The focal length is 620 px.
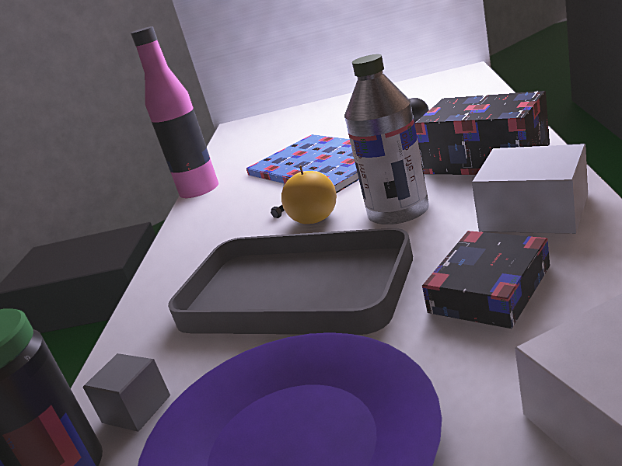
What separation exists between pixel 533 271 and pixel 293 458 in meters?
0.236

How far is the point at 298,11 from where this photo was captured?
3.633 ft

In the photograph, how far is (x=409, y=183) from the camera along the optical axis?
63.6 centimetres

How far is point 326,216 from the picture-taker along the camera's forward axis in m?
0.689

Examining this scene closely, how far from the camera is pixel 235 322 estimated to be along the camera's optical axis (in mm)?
538

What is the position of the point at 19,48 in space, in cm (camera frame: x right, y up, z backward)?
(-119.9, 76.0, -254.6)

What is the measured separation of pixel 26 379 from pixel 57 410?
0.034 metres

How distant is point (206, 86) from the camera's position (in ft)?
3.858

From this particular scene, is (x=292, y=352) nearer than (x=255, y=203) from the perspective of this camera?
Yes

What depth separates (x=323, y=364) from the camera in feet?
1.511

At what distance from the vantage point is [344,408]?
1.389ft

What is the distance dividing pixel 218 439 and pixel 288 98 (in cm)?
85.3

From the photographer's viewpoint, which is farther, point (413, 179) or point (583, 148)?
point (413, 179)

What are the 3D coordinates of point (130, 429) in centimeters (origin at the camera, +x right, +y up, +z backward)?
(-13.5, -14.7, -46.3)

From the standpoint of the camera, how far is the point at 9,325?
38.5cm

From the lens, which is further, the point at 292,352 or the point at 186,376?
the point at 186,376

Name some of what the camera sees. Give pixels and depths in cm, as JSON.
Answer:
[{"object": "box", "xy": [532, 189], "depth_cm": 54.9}, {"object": "bottle", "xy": [385, 146], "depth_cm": 61.4}]

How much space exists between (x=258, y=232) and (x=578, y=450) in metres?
0.450
